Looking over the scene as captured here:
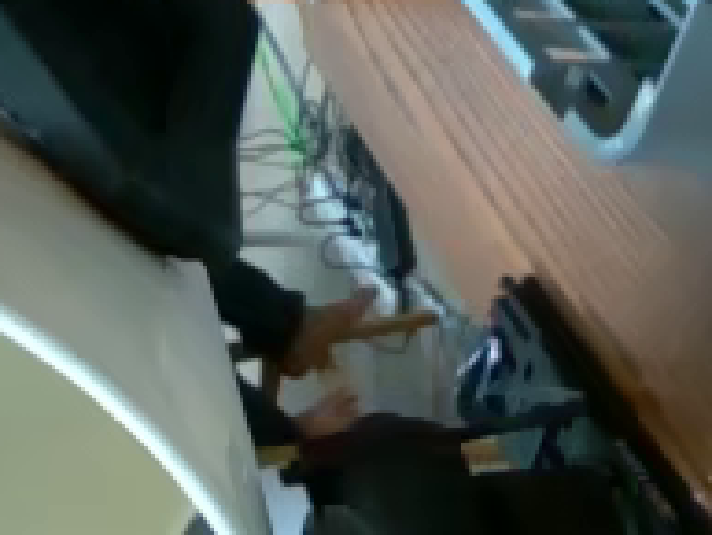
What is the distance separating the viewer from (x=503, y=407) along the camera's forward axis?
2.047 ft

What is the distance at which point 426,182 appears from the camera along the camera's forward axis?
2.483ft

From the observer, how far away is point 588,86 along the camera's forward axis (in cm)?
44.3

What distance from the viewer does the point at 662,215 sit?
54.6 cm

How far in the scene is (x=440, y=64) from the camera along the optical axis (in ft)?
2.417

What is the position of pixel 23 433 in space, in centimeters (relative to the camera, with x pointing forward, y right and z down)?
(14.5, -4.0, 2.0)

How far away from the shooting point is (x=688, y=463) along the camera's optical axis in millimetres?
535

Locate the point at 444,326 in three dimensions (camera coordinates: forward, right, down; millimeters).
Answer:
(731, 51, 34)

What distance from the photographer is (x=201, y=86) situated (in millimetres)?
147

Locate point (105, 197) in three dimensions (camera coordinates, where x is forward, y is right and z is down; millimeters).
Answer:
(120, -26, -7)

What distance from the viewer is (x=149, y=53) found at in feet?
0.472

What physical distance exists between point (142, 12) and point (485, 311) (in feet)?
1.818

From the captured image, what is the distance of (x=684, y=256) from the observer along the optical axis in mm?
534

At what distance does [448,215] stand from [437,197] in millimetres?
20

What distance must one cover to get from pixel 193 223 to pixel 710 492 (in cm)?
43.9
